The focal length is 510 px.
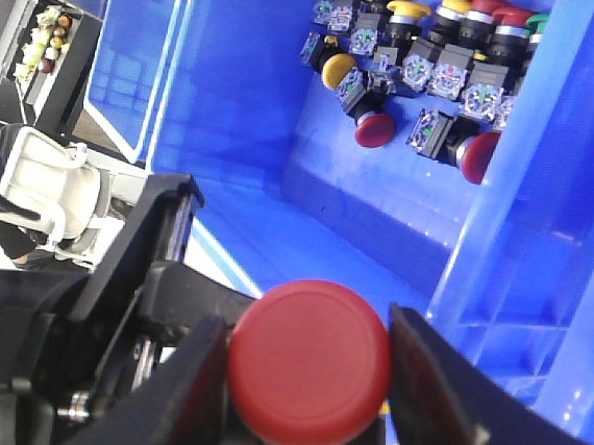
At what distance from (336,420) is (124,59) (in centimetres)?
78.1

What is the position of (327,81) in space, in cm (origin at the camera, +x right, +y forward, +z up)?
(2.9, 47.0, 13.0)

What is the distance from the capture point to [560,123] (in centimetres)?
17.7

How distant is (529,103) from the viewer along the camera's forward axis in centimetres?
17.4

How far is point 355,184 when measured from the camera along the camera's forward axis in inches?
18.56

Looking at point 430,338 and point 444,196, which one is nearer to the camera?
point 430,338

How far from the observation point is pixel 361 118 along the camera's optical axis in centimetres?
43.3

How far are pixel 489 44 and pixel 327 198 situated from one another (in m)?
0.220

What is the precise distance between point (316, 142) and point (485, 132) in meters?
0.218

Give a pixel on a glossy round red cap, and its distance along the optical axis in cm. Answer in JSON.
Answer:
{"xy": [310, 362], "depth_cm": 10.4}

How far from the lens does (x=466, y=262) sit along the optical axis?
0.184 meters

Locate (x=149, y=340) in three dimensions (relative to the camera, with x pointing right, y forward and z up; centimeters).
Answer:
(-4.7, 16.6, -3.8)

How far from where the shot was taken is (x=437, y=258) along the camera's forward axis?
380 mm

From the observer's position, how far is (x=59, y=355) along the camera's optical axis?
142 millimetres

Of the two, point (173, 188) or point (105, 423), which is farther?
point (173, 188)

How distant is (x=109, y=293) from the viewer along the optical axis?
0.155 metres

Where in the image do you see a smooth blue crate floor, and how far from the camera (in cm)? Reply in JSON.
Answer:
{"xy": [384, 211], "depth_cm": 43.6}

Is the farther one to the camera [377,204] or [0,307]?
[377,204]

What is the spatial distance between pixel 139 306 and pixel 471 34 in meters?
0.278
